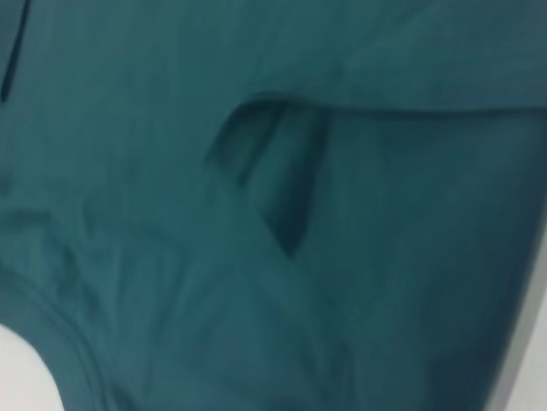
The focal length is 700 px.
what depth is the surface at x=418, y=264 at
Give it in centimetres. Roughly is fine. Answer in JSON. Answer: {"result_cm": 25}
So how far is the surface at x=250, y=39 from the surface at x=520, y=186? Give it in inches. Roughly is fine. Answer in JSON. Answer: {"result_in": 6}
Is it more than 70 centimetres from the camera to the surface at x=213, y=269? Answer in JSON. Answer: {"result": false}
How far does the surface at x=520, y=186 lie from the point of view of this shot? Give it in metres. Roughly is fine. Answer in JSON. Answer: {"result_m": 0.24}
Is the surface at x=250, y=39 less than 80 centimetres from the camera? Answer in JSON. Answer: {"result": true}
